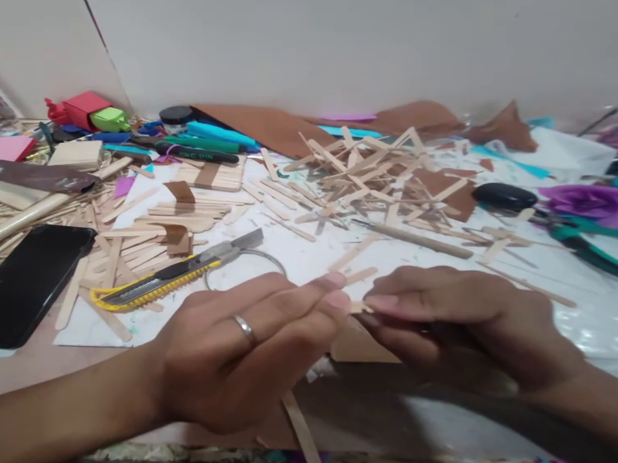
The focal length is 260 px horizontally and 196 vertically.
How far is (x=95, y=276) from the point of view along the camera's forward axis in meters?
0.22

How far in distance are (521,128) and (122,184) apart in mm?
584

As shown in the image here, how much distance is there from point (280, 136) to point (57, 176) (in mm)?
330

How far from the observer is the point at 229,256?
0.862 feet

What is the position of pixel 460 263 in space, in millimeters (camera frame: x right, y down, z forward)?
(153, 45, 330)

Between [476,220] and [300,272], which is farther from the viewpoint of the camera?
[476,220]

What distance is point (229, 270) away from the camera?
10.66 inches

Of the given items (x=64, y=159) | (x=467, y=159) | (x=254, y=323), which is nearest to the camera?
(x=254, y=323)

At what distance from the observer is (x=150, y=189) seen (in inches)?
12.36

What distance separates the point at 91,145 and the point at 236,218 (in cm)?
30.3

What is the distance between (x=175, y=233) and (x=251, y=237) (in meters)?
0.08

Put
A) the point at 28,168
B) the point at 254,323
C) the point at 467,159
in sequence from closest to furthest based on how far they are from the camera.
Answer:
the point at 254,323 → the point at 28,168 → the point at 467,159

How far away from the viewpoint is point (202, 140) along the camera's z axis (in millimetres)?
382

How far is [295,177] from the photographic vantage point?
385 mm

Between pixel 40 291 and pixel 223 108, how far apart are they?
0.41 meters

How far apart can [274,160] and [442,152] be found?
25.8 centimetres

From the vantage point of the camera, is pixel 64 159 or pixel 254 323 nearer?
pixel 254 323

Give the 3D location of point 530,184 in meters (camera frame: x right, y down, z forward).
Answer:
(0.296, -0.088, 0.454)

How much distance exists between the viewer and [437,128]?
457mm

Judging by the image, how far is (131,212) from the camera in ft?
0.93

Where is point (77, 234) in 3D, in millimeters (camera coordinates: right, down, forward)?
(-258, 5, 244)

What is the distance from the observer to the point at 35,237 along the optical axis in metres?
0.23

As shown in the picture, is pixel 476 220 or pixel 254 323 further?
pixel 476 220
